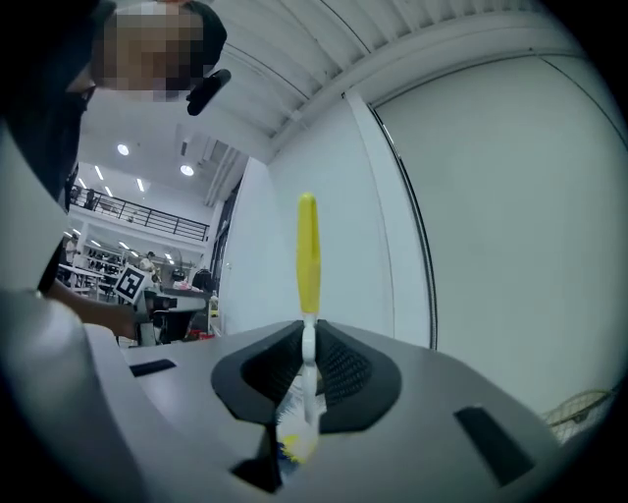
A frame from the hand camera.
distance camera the surface at (418, 167)
Use m. Around 0.63 m.
The yellow handle near (306, 256) closer than 0.06 m to the lens? No.
What is the direct line distance between the surface at (418, 167) and the surface at (221, 233)? Use m. Around 5.08 m.
Which is nearest the camera out of the surface at (368, 139) and the surface at (242, 245)? The surface at (368, 139).
Would you say the surface at (241, 213) or the surface at (221, 205) is farther from the camera? The surface at (221, 205).
